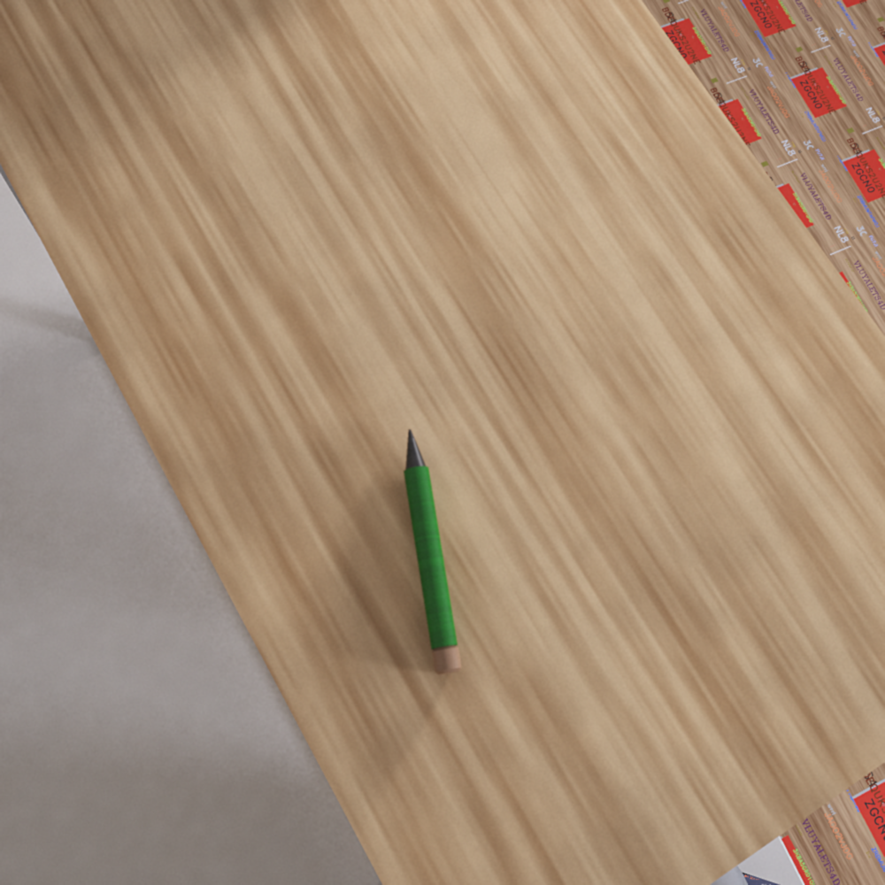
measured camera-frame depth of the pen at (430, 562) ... 0.342 m
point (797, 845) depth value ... 1.553 m
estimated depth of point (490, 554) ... 0.354 m
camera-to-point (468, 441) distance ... 0.366 m
